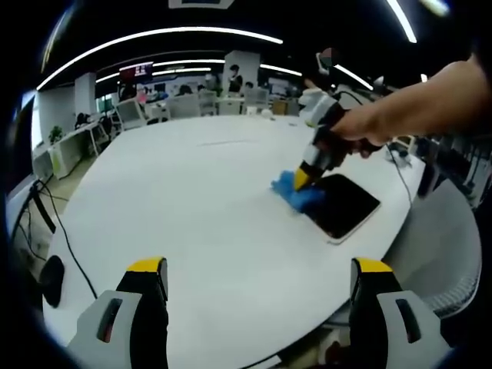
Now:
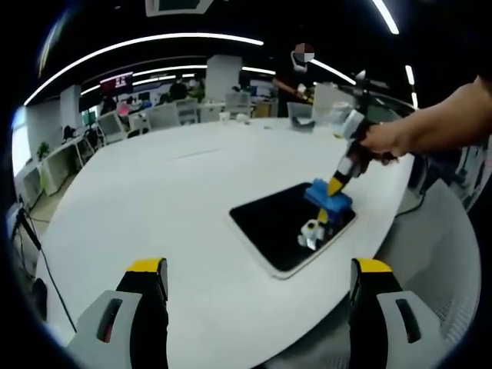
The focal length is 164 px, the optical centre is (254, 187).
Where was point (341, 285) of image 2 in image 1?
[376, 253]
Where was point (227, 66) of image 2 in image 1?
[246, 62]
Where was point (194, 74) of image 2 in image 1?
[210, 69]
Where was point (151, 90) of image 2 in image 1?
[167, 81]
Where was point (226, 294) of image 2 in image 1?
[292, 257]
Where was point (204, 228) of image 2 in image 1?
[261, 203]
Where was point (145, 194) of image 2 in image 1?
[190, 172]
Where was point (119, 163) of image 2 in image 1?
[150, 145]
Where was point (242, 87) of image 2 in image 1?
[259, 84]
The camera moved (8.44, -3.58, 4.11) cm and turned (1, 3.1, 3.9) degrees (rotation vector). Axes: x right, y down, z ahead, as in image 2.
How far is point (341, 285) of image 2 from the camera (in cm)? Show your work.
In image 1: (376, 253)
Lens distortion: too large to triangulate
Depth ≈ 17.7 cm
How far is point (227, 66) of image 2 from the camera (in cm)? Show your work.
In image 1: (246, 62)
Lens distortion: too large to triangulate
Depth ≈ 421.3 cm
